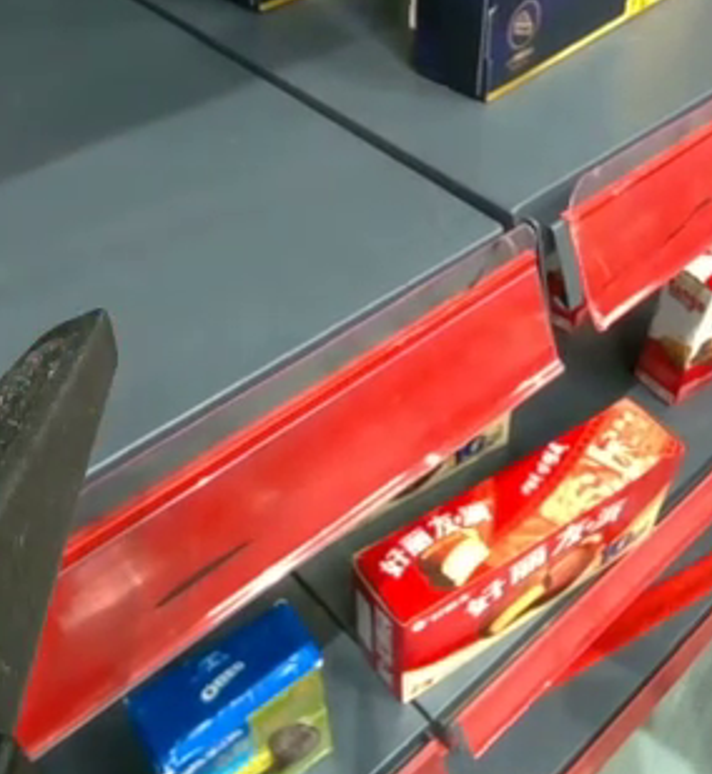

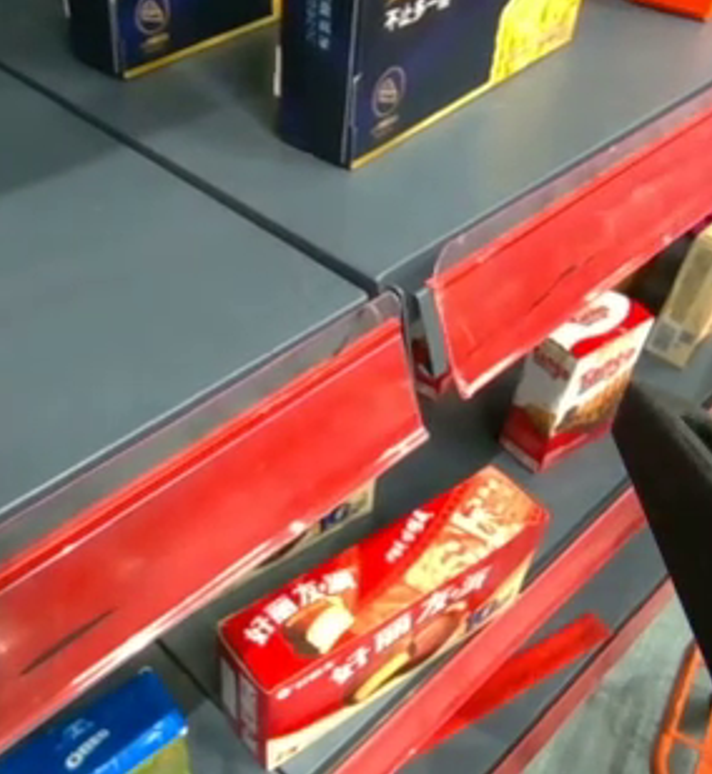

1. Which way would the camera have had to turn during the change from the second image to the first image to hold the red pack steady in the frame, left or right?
Right.
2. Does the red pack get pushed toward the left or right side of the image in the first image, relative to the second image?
Right.
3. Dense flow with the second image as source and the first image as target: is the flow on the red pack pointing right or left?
Right.
